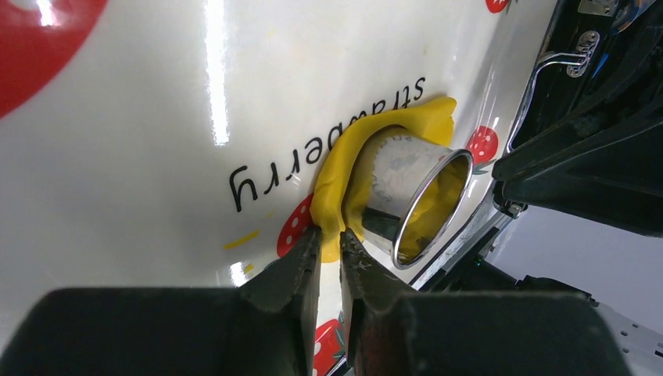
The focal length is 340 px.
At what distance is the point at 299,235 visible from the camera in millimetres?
143

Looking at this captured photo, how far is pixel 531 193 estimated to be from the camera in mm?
201

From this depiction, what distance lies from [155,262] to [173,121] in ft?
0.140

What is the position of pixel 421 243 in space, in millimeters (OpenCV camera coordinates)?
(44, 26, 168)

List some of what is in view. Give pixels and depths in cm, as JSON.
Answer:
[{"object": "round metal cutter", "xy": [414, 197], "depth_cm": 12.8}, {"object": "yellow dough", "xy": [338, 176], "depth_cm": 13.5}]

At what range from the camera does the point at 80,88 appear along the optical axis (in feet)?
0.211

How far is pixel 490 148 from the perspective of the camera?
28.7cm

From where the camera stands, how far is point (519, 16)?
8.21 inches

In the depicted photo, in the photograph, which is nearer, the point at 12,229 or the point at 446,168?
the point at 12,229

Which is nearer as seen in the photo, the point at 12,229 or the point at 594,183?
the point at 12,229

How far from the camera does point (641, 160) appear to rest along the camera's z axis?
17.6 centimetres

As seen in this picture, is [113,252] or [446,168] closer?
[113,252]

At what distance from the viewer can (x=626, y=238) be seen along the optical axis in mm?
594

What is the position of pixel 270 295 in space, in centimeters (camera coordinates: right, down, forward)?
(-1.4, 2.3, 7.4)

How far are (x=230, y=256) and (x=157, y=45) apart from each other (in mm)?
72

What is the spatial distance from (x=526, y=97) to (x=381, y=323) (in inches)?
12.61

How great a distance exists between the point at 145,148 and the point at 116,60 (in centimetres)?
2.0

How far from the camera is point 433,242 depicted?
0.170 metres
